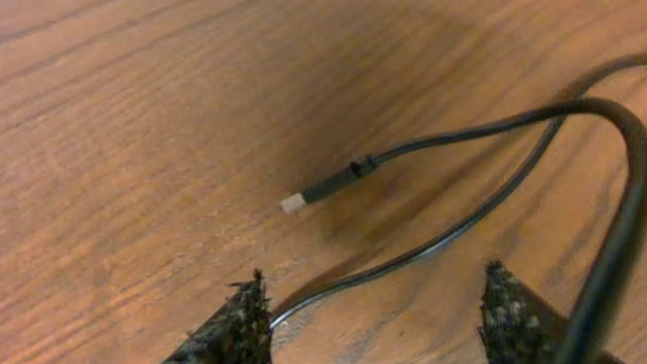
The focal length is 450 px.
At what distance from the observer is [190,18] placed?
0.240m

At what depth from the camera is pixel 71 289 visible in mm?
217

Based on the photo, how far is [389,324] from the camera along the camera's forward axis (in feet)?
0.633

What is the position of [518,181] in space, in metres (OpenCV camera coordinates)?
(0.088, 0.000, 0.196)

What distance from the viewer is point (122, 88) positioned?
237mm

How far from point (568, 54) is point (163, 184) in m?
0.205

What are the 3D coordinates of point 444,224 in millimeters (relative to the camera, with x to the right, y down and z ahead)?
(54, 19, 198)

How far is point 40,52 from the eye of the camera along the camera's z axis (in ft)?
0.816

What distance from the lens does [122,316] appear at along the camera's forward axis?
0.211 metres

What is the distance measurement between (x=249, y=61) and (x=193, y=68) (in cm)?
2.9

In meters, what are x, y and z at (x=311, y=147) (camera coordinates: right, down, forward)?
(-0.005, -0.016, 0.215)

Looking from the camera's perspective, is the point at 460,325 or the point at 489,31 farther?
the point at 489,31

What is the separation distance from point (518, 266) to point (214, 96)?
6.45 inches

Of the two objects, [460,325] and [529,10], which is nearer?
[460,325]

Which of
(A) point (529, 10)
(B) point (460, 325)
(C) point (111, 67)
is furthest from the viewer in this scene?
(C) point (111, 67)

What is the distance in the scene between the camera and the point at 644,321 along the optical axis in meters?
0.177

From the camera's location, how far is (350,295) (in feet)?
0.649

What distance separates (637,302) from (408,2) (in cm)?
17.4

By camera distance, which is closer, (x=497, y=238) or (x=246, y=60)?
(x=497, y=238)

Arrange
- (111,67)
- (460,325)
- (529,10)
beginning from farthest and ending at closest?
(111,67) > (529,10) > (460,325)

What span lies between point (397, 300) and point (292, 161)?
79mm

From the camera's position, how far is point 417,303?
0.633 feet

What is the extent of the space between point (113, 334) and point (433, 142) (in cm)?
16.7
